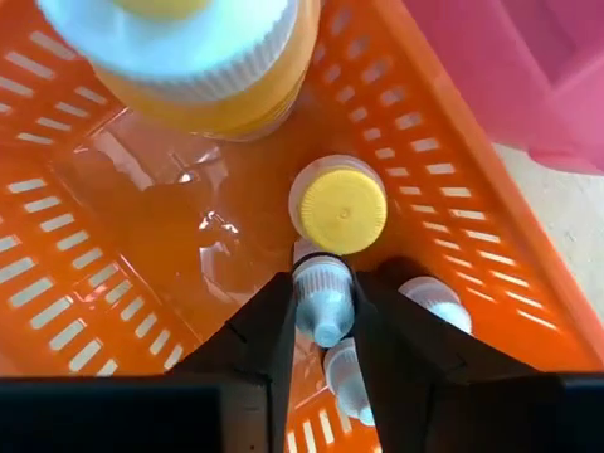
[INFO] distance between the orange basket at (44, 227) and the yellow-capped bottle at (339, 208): 9 centimeters
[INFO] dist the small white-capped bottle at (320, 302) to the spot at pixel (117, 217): 8 centimeters
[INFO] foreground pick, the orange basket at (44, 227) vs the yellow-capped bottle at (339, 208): The yellow-capped bottle
